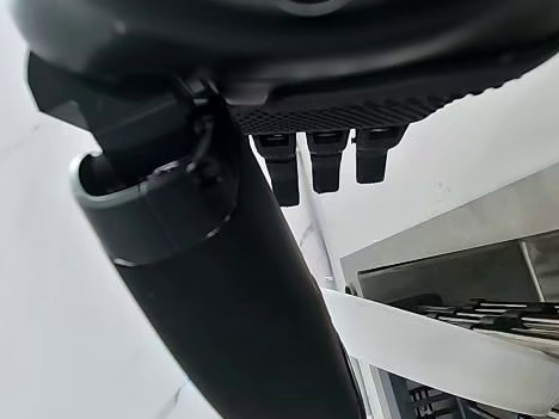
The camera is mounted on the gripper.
Operator: For this image, determine the depth of the spot at pixel (557, 67).
1. 21.5 centimetres
2. 49.4 centimetres
3. 32.6 centimetres
4. 14.2 centimetres
Robot: 4
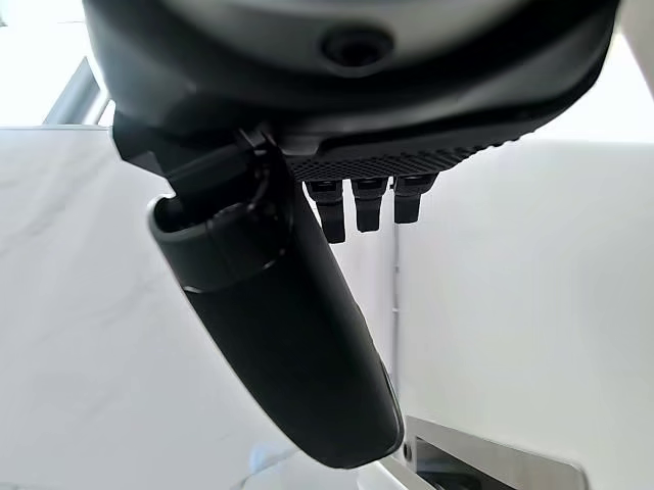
Operator: For this image, determine the depth of the spot at pixel (349, 15).
1. 4.0 centimetres
2. 2.6 centimetres
Robot: 1
